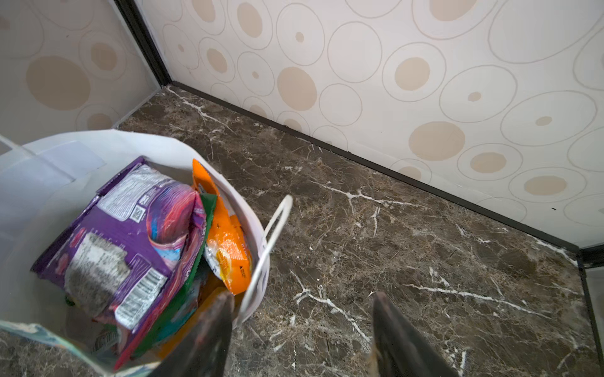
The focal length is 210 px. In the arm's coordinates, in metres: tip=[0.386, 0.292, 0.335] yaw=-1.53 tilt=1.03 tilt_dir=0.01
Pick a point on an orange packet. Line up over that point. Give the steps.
Orange packet: at (228, 257)
Where the gripper would land: (291, 322)
Gap right in the image ≈ -0.062 m
Gap up in the image ≈ 0.047 m
Image right, in the arm's axes = (cos(yaw), sin(yaw)) = (cos(-1.53), sin(-1.53)) = (0.041, -0.999)
Image up, in the arm's axes = (-sin(yaw), cos(yaw)) = (0.999, 0.041)
Move = gap right × image right + gap up × image up = -0.062 × (0.041, -0.999) + 0.047 × (0.999, 0.041) = (0.044, 0.064) m
New position = tip + move = (0.386, 0.292) + (0.044, 0.064) = (0.430, 0.356) m
Distance to move = √(0.044² + 0.064²) = 0.078 m
Lined up before moving (within 0.02 m)? 0.078 ≥ 0.02, so no
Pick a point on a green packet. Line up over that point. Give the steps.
Green packet: at (186, 287)
Where the gripper would land: (291, 322)
Gap right in the image ≈ -0.096 m
Gap up in the image ≈ 0.023 m
Image right, in the arm's axes = (cos(yaw), sin(yaw)) = (cos(-1.53), sin(-1.53)) = (0.041, -0.999)
Image up, in the arm's axes = (-sin(yaw), cos(yaw)) = (0.999, 0.041)
Move = gap right × image right + gap up × image up = -0.096 × (0.041, -0.999) + 0.023 × (0.999, 0.041) = (0.019, 0.097) m
New position = tip + move = (0.386, 0.292) + (0.019, 0.097) = (0.405, 0.389) m
Distance to move = √(0.019² + 0.097²) = 0.099 m
Lined up before moving (within 0.02 m)? 0.099 ≥ 0.02, so no
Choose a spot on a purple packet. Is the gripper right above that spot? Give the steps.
Purple packet: at (131, 249)
Where the gripper would land: (291, 322)
Gap right in the image ≈ -0.133 m
Gap up in the image ≈ 0.045 m
Image right, in the arm's axes = (cos(yaw), sin(yaw)) = (cos(-1.53), sin(-1.53)) = (0.041, -0.999)
Image up, in the arm's axes = (-sin(yaw), cos(yaw)) = (0.999, 0.041)
Move = gap right × image right + gap up × image up = -0.133 × (0.041, -0.999) + 0.045 × (0.999, 0.041) = (0.040, 0.135) m
New position = tip + move = (0.386, 0.292) + (0.040, 0.135) = (0.426, 0.427) m
Distance to move = √(0.040² + 0.135²) = 0.141 m
Lined up (within 0.02 m)? 0.141 ≥ 0.02, so no
